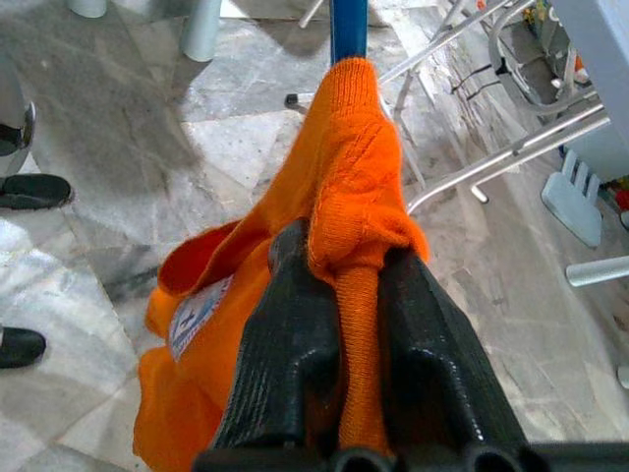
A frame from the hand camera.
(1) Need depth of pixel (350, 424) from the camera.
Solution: Depth: 0.060 meters.
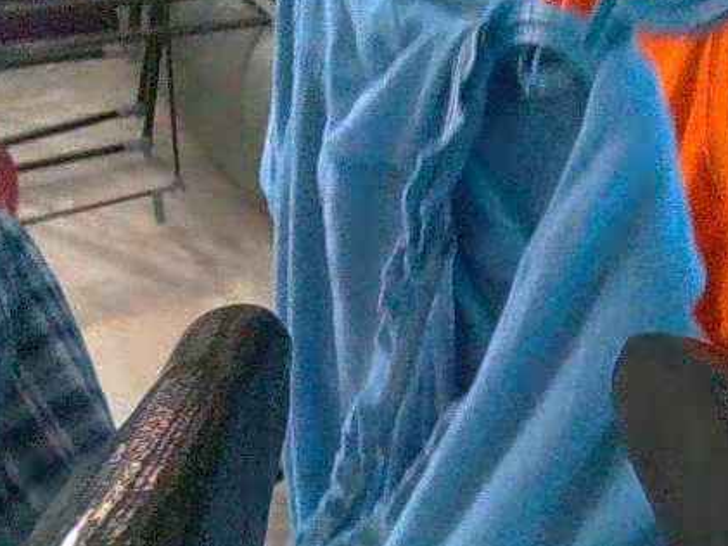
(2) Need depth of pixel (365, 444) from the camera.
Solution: Depth: 0.270 meters.
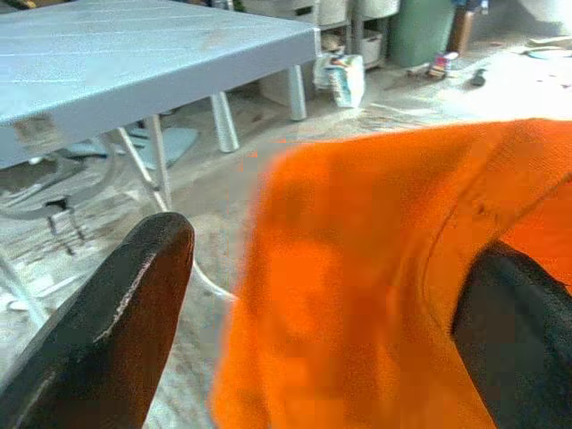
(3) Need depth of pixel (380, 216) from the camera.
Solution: Depth: 0.101 meters.
